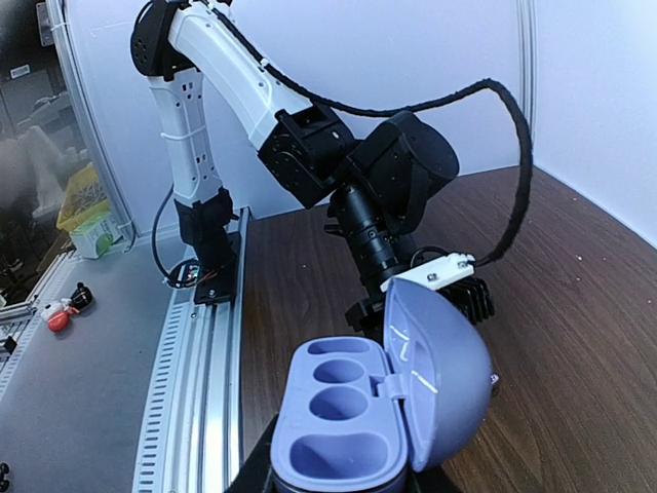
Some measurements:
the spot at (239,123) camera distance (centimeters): 67.0
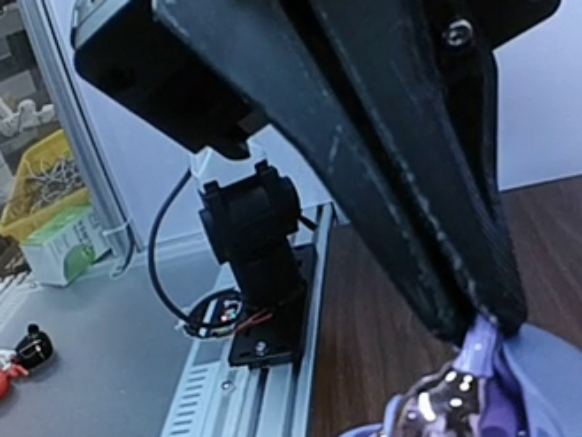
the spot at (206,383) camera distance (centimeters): 52.0
